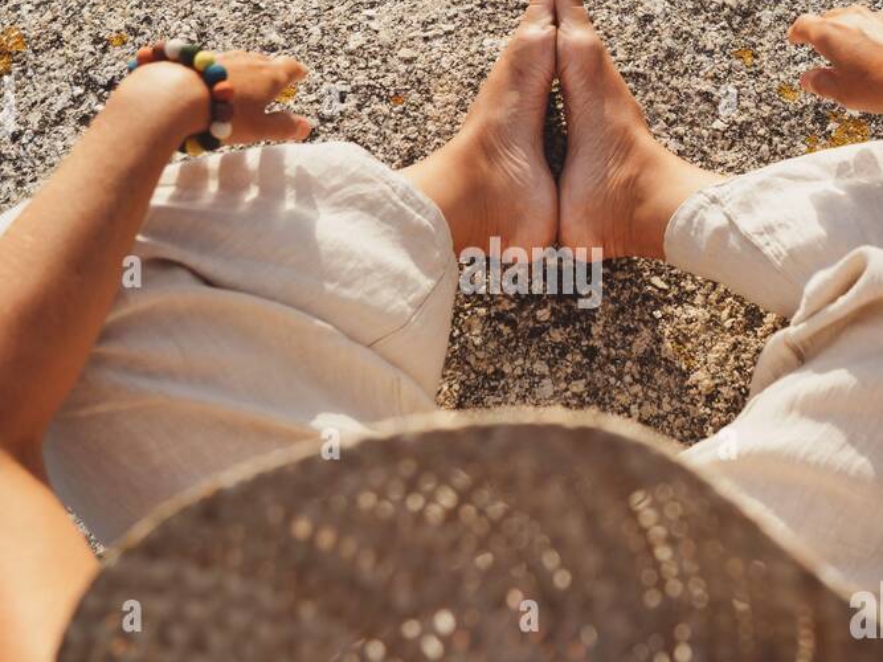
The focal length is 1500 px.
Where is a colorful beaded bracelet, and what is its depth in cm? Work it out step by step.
Pixel: (211, 81)
Edges: (170, 41), (225, 138)
Size in the image = √((225 - 170)² + (138 - 41)²) = 112 px
Physical size ≈ 7.0 cm
Distance from the camera = focal length × physical size / size in the image = 1500 × 7.0 / 112 = 93.8 cm
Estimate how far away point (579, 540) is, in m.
0.553
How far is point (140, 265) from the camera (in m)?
0.870
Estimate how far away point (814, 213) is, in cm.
91.2
